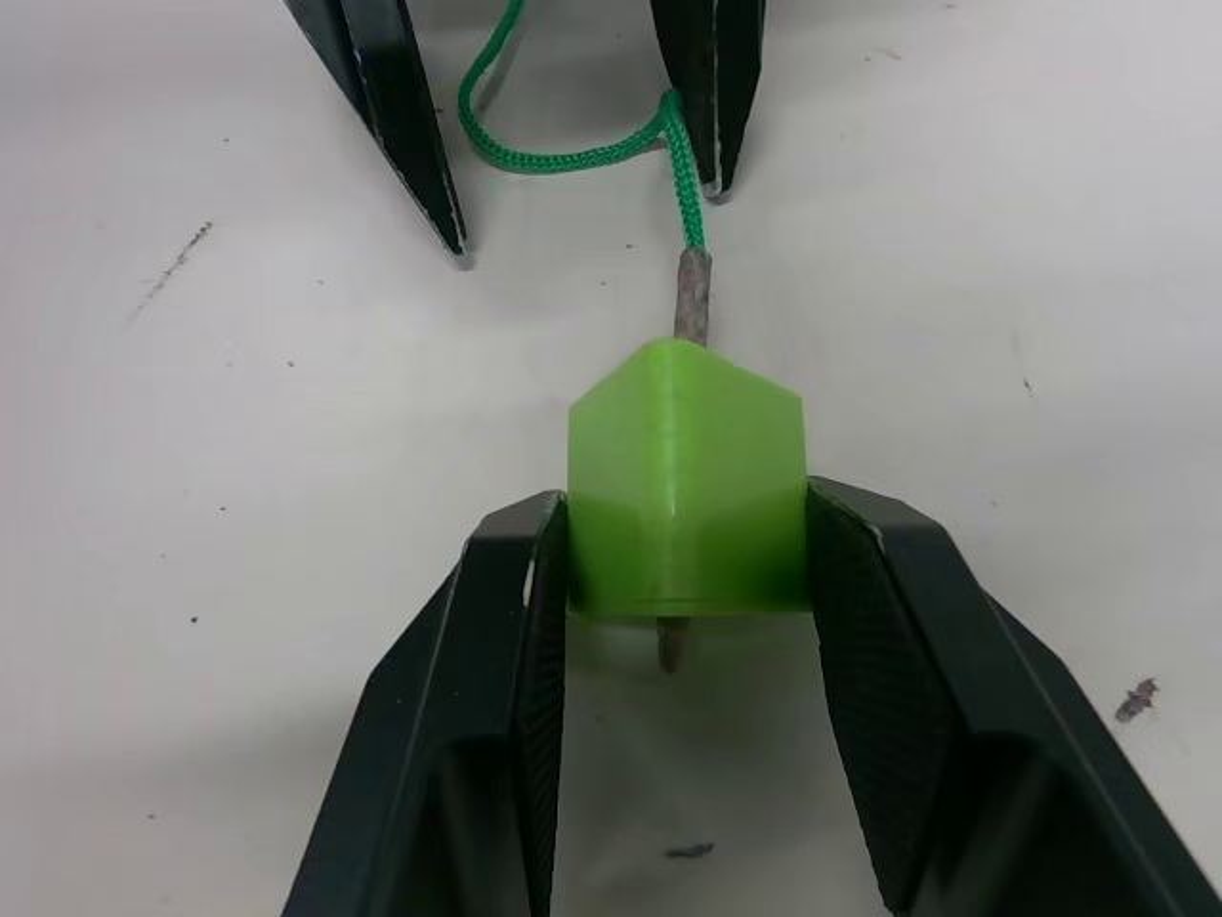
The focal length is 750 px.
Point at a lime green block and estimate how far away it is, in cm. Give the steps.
Location: (684, 444)
Edge pixels: (687, 342), (687, 616)
Apparent size = 616 - 342 = 274 px
Actual size ≈ 3.1 cm
Distance from the camera = focal length · actual size / apparent size = 750 · 3.1 / 274 = 8.5 cm
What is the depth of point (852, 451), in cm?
10.4
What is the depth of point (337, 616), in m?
0.097
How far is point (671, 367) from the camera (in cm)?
8.5
